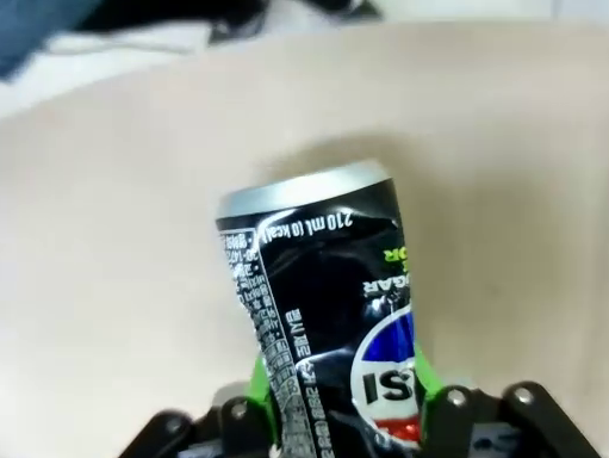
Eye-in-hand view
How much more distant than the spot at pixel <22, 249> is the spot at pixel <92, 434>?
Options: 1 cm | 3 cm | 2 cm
3 cm
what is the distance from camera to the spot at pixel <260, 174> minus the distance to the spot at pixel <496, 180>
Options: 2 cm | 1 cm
2 cm
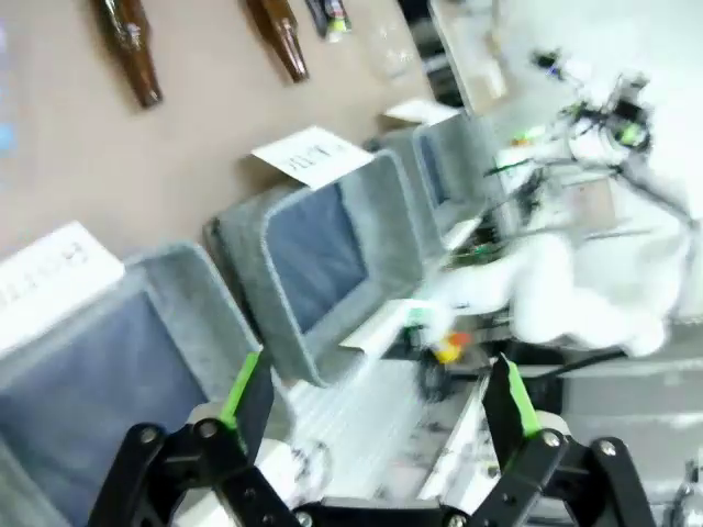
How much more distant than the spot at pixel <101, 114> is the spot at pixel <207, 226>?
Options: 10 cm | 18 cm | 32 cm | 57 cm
10 cm
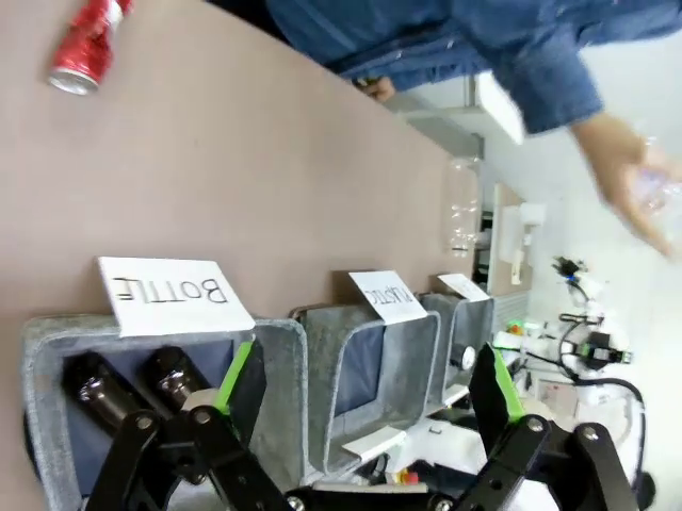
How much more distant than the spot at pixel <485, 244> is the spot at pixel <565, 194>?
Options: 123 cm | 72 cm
72 cm
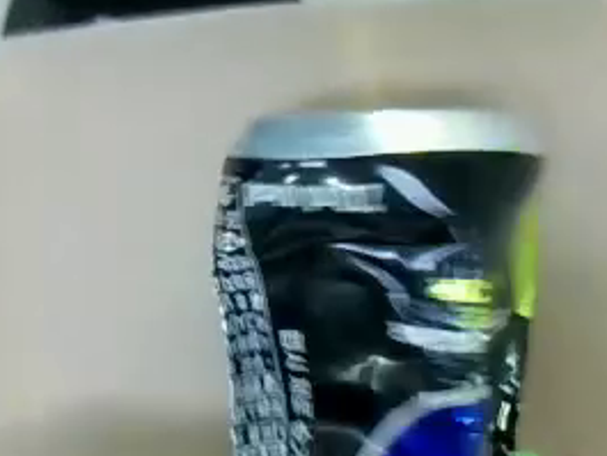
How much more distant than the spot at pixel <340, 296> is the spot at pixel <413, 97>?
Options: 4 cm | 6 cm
4 cm
